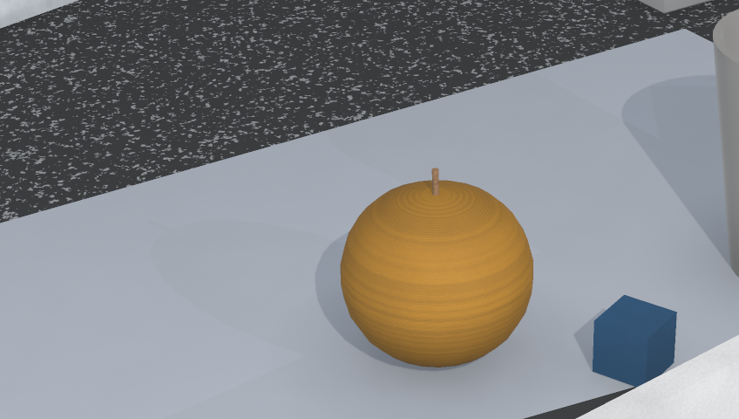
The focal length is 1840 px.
[request] Which sits closer to the camera, the spot at pixel [93, 335] or the spot at pixel [306, 45], in this frame?
[reply] Pretty sure it's the spot at pixel [93, 335].
[request] Which sits closer to the camera, the spot at pixel [260, 82] or the spot at pixel [492, 309], in this frame?
[reply] Pretty sure it's the spot at pixel [492, 309].
[request] Which sits closer to the camera, the cube @ [633, 341] or the spot at pixel [706, 353], in this frame?
[reply] Pretty sure it's the spot at pixel [706, 353].
